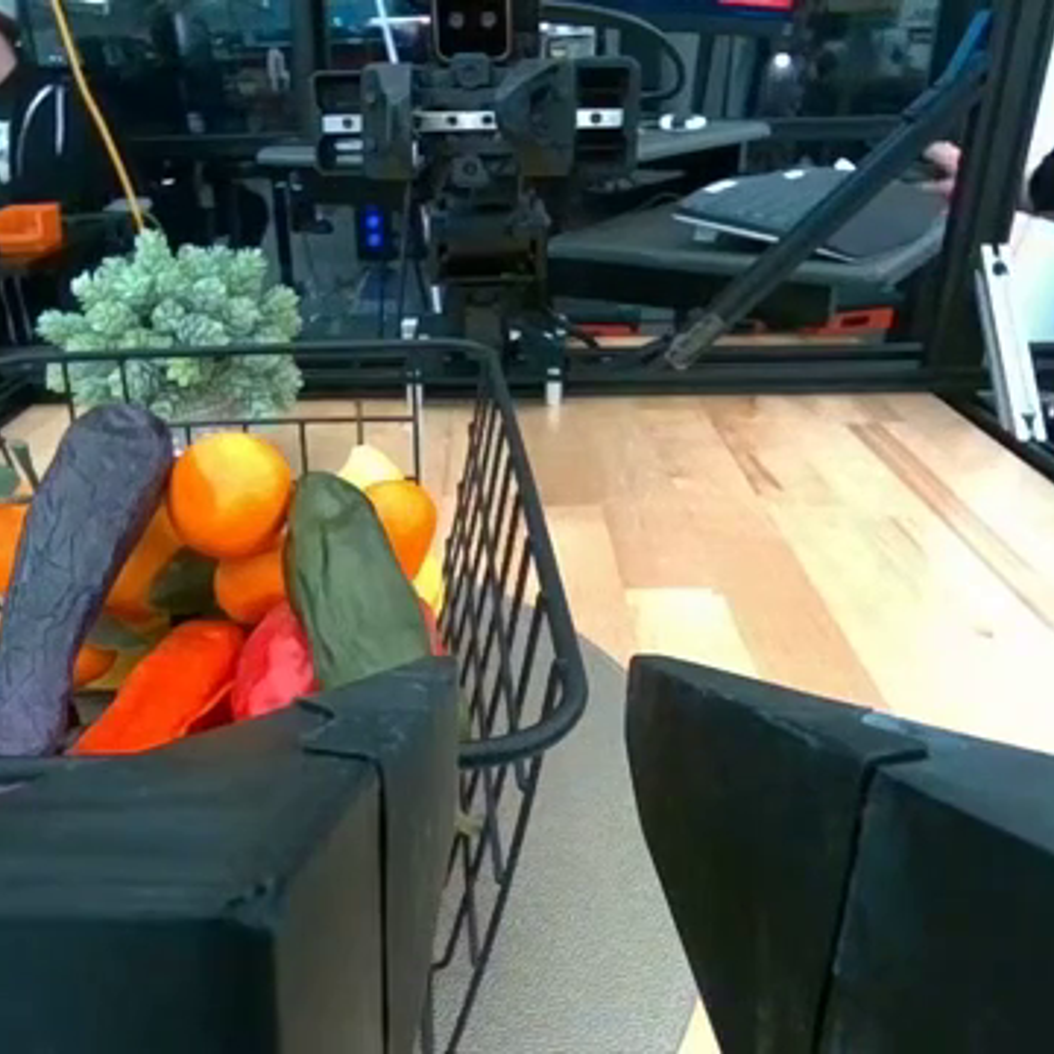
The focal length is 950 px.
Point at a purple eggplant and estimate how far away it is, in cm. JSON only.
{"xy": [77, 557], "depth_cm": 26.7}
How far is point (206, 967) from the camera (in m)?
0.038
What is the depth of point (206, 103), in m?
2.937
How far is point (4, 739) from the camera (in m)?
0.249
